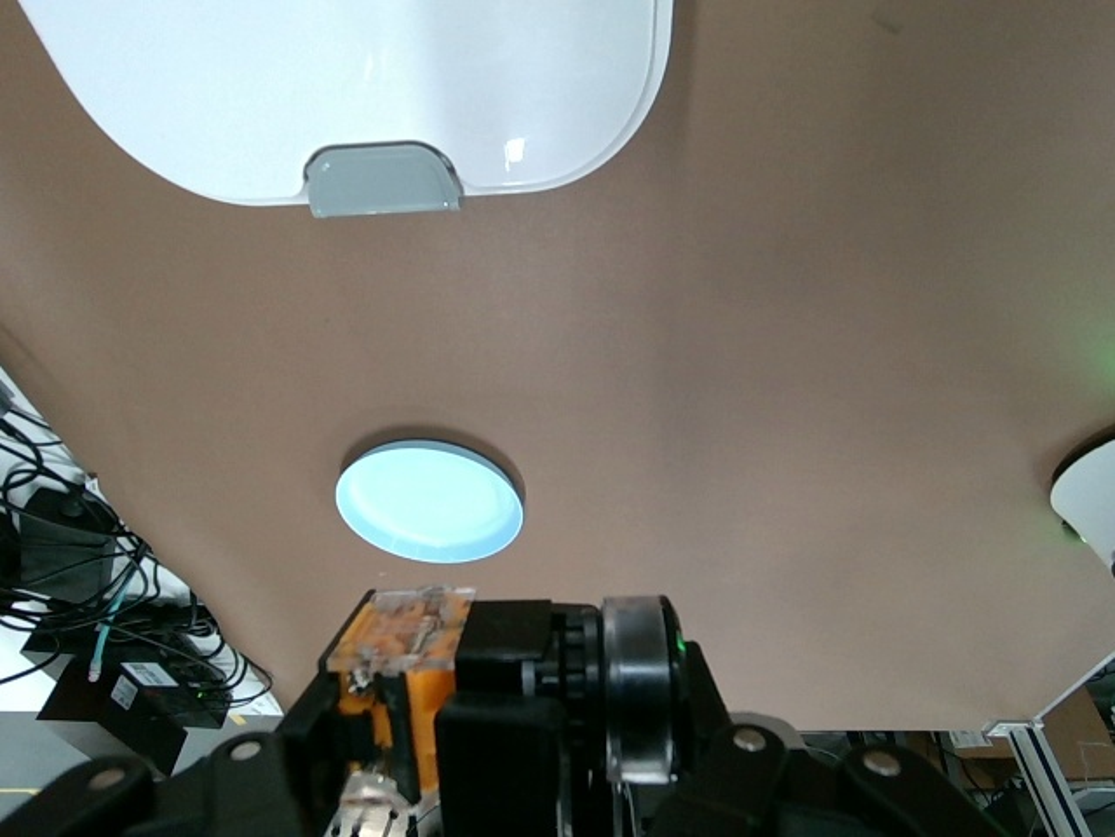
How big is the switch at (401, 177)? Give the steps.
Physical span ≈ 6.2 cm
Opposite edges: (307, 183), (455, 175)
Span in the image = √((455 - 307)² + (183 - 175)²) = 148 px
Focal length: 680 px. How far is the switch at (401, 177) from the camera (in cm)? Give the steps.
Depth = focal length · physical span / span in the image = 680 · 6.2 / 148 = 28.5 cm
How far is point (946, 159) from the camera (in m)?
0.425
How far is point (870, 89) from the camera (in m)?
0.396
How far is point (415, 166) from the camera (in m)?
0.275
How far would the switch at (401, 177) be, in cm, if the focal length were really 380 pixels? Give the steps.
Depth = focal length · physical span / span in the image = 380 · 6.2 / 148 = 15.9 cm
